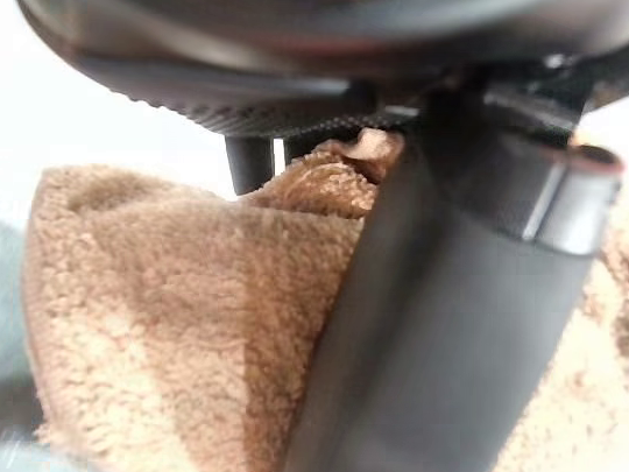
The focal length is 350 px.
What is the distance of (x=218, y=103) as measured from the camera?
0.07 m

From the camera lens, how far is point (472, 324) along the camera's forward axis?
0.196 ft

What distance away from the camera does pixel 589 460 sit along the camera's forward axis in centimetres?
7.5

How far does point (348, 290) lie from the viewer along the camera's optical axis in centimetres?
7.3

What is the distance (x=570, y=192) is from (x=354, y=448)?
0.06 metres

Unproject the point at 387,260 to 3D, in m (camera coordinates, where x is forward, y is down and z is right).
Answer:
(0.066, 0.005, 0.014)

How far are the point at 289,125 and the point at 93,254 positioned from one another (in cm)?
4.6

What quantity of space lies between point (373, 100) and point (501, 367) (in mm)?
52

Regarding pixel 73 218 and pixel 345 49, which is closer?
pixel 345 49

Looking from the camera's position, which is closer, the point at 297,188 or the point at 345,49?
the point at 345,49

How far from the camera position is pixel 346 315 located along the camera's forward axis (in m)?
0.07

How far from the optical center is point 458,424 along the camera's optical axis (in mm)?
64

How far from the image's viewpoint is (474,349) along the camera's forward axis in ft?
0.20

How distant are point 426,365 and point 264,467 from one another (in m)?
0.05

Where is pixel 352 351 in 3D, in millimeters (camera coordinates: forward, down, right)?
(71, 23, 8)

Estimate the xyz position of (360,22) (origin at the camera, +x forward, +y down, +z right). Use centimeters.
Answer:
(4.8, -3.0, 0.6)

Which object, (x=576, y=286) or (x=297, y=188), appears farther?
(x=297, y=188)

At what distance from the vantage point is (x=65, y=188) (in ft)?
0.25

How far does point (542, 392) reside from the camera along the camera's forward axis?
77 millimetres
